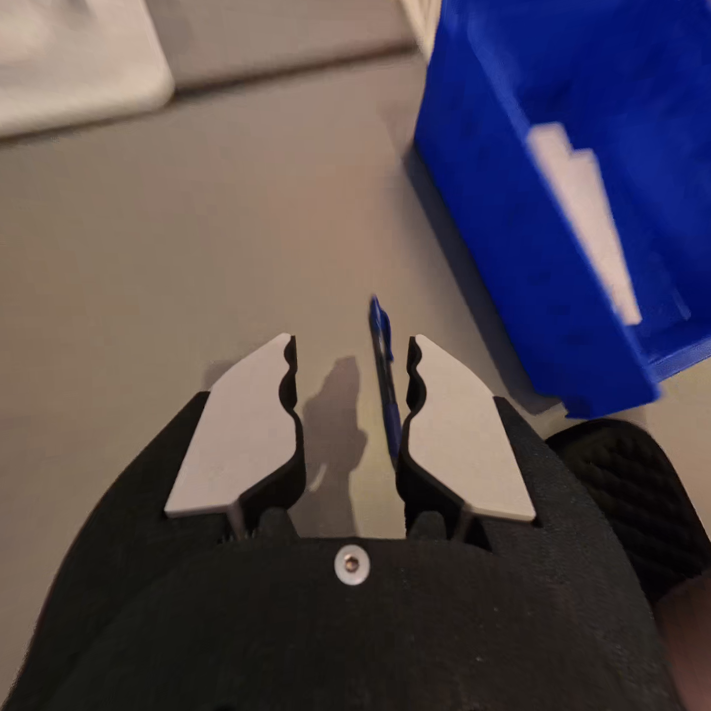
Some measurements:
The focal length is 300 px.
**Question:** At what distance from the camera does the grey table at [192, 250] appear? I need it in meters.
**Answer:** 0.239m.

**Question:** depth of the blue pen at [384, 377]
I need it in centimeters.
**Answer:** 24.0cm.

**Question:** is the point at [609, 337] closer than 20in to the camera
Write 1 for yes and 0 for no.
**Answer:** 1

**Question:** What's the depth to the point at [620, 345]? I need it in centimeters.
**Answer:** 16.9cm.

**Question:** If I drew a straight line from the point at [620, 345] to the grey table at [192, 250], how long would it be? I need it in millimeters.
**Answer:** 299mm.

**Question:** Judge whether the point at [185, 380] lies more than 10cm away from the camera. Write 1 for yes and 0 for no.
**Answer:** 1

